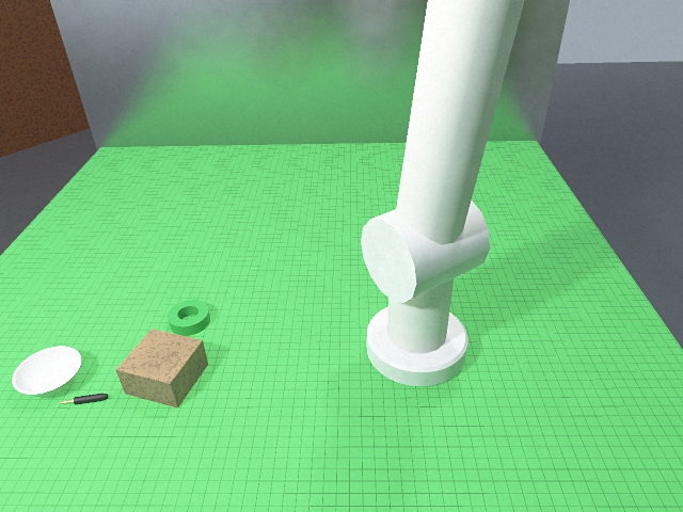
From the lens, the box located at (x=162, y=367) is about 68 centimeters away.
From the lens, the bowl located at (x=47, y=371) is about 74 centimeters away.
From the lens, the plug located at (x=86, y=399) is about 70 centimeters away.
From the lens, the surface at (x=494, y=147) is about 132 centimeters away.
From the lens, the surface at (x=376, y=351) is about 72 centimeters away.
From the lens, the surface at (x=177, y=317) is about 81 centimeters away.
The z-distance from the camera to the surface at (x=322, y=301) is 86 centimeters.
Depth comparison of the surface at (x=415, y=229) and the surface at (x=84, y=397): the farther is the surface at (x=84, y=397).
